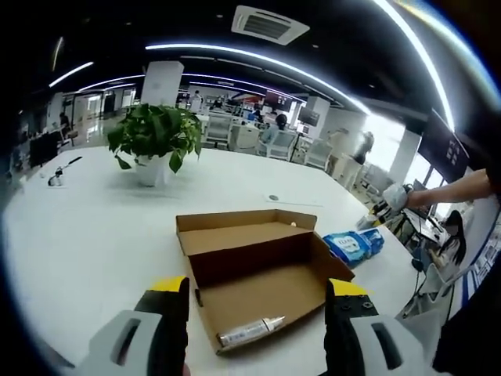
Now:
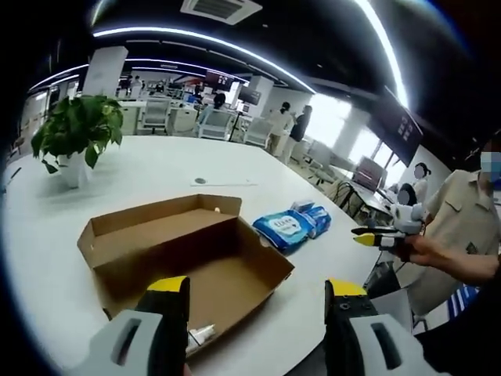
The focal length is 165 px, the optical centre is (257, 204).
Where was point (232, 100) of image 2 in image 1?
[291, 120]
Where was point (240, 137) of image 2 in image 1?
[301, 158]
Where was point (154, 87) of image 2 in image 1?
[213, 102]
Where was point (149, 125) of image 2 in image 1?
[211, 139]
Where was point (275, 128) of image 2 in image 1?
[334, 151]
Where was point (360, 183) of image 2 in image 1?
[412, 210]
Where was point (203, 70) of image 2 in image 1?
[260, 88]
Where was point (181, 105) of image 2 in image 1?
[243, 122]
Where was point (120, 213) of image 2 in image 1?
[206, 216]
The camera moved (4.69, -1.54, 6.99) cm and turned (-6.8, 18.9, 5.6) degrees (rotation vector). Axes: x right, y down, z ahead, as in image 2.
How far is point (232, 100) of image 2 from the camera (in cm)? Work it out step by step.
Same point in image 1: (291, 120)
Lens distortion: too large to triangulate
Depth by eye ≈ 364.9 cm
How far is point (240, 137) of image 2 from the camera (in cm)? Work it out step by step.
Same point in image 1: (301, 158)
Lens distortion: small
Without the rotation = (301, 158) rotated by (6.8, -18.9, -5.6) degrees = (241, 136)
Shift in x = 241 - 240 = 1 px, too small to triangulate
Depth by eye ≈ 318.5 cm
